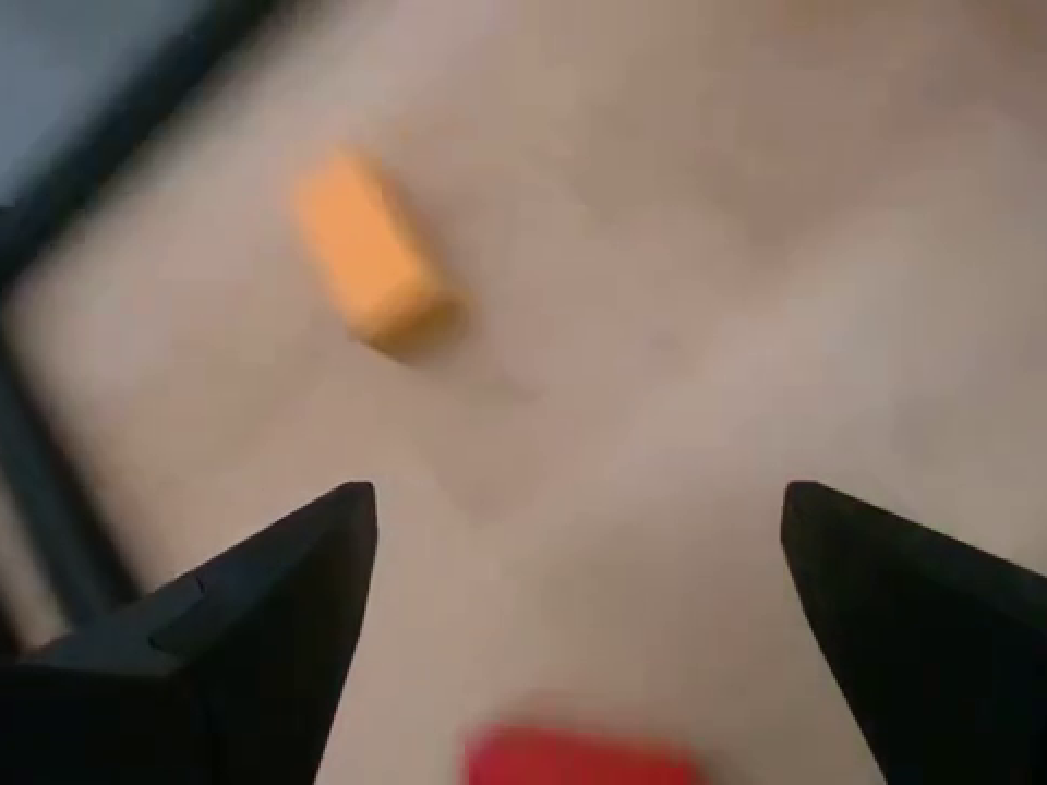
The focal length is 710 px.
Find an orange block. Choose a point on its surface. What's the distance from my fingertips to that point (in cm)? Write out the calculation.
Where the fingertips would meet: at (575, 524), depth ≈ 11.0 cm
Orange block: at (389, 293), depth ≈ 21.2 cm
Forward = object depth - fingertip depth = 21.2 - 11.0 = 10.2 cm
Right of the fingertips ≈ -4.6 cm
Down from the fingertips ≈ -5.1 cm
Distance = sqrt(forward^2 + right^2 + down^2) = sqrt(10.2^2 + (-4.6)^2 + (-5.1)^2) = 12.3 cm
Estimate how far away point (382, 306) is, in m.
0.212
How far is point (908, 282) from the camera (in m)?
0.200
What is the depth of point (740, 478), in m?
0.204
